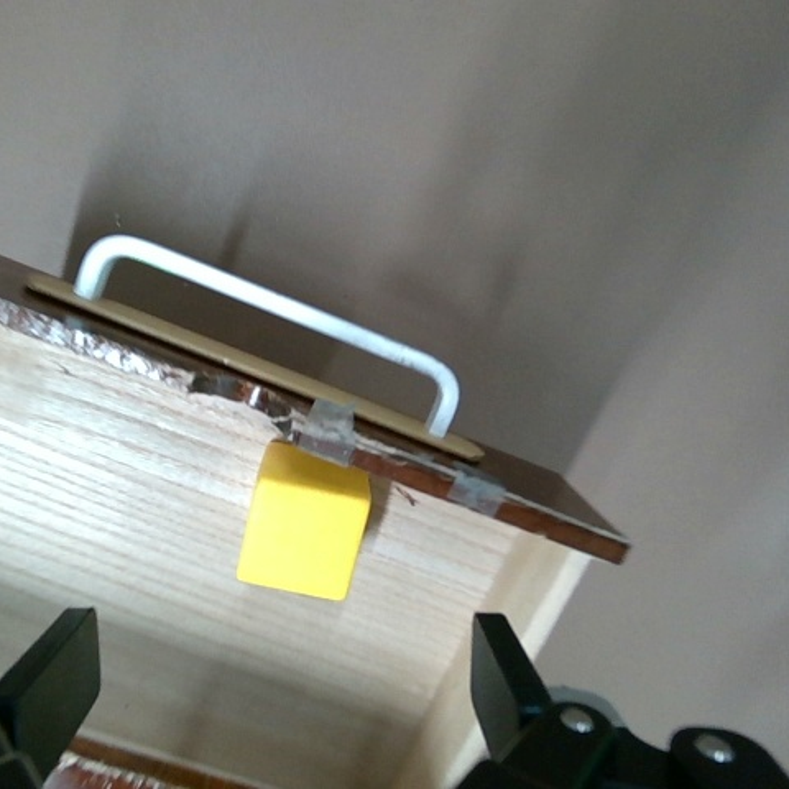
[request] Suppose the image is cut in two down the middle and only the left piece is saved. Is the handle in the saved piece?
[reply] yes
[request] Which side of the handle would you tap to send it toward the middle of the picture, right or left?
[reply] left
[request] In a NumPy image array indexed as img[row, col] with row 0 at the top, is the row index of the handle larger than that of the yellow block at pixel <308, 513>?
[reply] no
[request] If the photo is trimmed a little at a time from the bottom, which of the handle or the yellow block at pixel <308, 513> gets cut off first?
[reply] the yellow block
